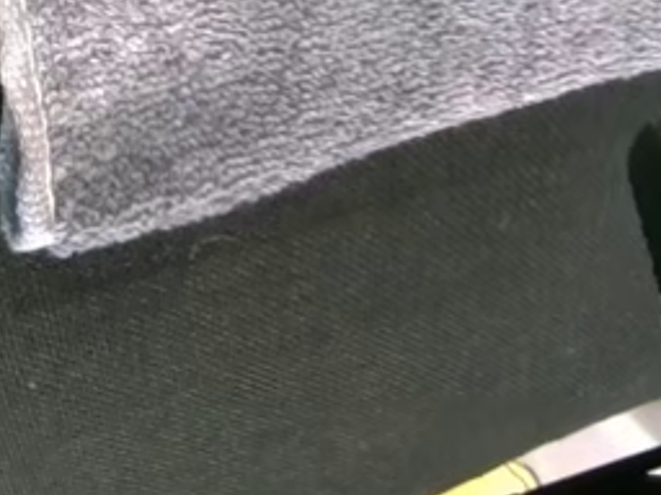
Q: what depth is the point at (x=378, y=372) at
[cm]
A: 20.5 centimetres
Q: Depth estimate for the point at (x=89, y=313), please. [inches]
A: 5.9 inches
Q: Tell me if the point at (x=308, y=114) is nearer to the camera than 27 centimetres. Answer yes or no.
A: yes
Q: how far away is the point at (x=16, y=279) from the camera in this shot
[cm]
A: 13.7 centimetres
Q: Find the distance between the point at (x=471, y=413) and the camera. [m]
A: 0.238 metres
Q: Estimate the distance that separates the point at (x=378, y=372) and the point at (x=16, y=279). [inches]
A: 3.8 inches
